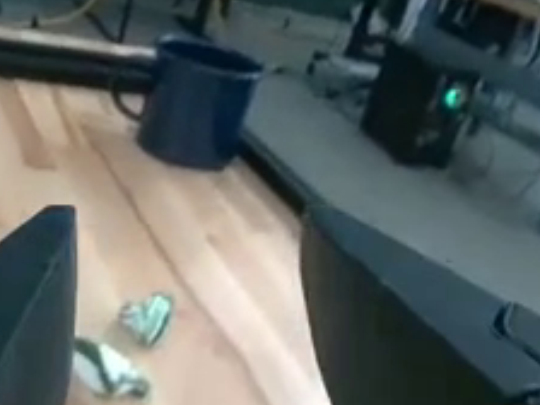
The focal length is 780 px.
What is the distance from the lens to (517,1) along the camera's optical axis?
333.8cm

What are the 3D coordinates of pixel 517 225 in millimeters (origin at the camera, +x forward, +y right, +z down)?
(3324, 951, 77)

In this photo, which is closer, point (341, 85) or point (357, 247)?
point (357, 247)

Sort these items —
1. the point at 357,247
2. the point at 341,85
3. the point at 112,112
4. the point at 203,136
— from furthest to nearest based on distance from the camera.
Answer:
the point at 341,85
the point at 112,112
the point at 203,136
the point at 357,247

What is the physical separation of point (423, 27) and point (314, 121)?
671 millimetres

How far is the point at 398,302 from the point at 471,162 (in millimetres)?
3857

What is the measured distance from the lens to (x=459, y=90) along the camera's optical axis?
347.3 centimetres

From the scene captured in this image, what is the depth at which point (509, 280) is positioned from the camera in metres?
2.807

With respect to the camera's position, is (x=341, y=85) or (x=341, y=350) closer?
(x=341, y=350)

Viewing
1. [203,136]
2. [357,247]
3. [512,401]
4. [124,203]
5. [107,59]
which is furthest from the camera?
[107,59]

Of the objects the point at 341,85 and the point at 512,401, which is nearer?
the point at 512,401

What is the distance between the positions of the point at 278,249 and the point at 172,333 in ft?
0.510

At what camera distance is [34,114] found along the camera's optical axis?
2.163 feet

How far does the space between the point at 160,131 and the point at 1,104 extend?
14.3cm

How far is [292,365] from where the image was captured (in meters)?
0.450

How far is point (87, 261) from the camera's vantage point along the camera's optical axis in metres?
0.473

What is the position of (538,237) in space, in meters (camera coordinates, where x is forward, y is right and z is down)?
(3.283, 1.017, 0.122)

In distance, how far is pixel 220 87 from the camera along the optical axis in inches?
24.99

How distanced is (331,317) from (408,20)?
4.265 metres

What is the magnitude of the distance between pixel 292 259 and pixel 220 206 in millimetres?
77

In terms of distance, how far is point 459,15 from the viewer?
3.779m

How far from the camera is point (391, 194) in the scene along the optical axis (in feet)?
10.527

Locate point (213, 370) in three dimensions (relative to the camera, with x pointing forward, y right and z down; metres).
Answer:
(0.420, -0.031, 0.086)
